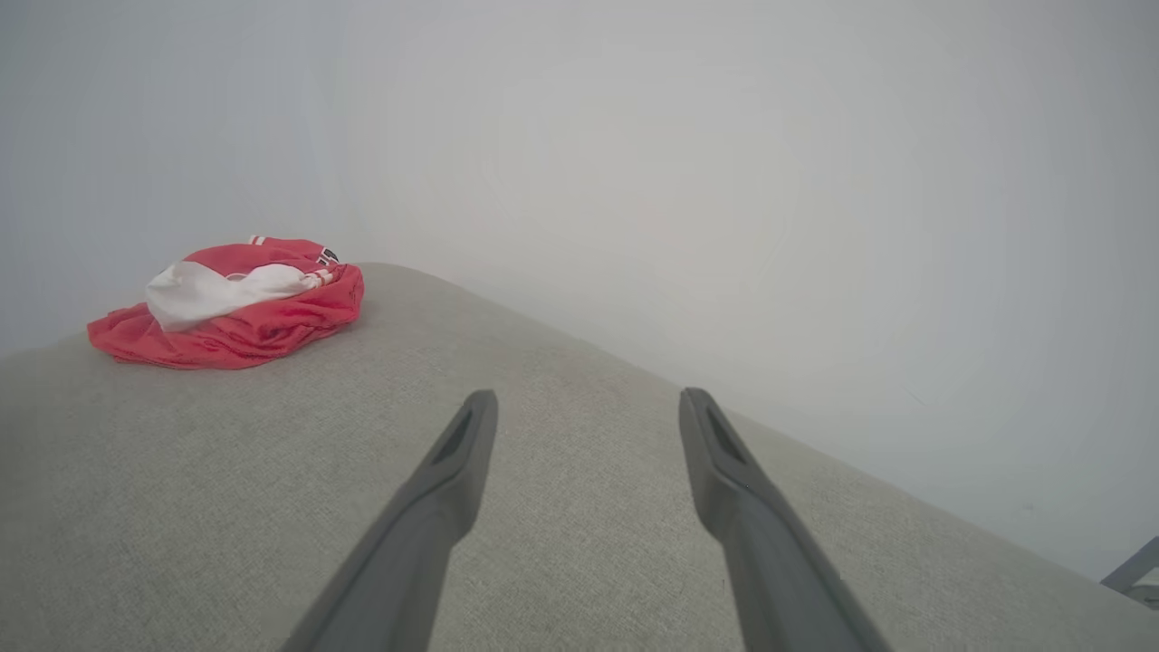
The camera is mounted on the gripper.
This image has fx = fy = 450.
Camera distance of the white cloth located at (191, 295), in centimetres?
37.8 centimetres
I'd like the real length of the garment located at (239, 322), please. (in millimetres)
241 millimetres
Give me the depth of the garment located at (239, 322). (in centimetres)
38.4 centimetres
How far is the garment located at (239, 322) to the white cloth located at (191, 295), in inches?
1.8 inches
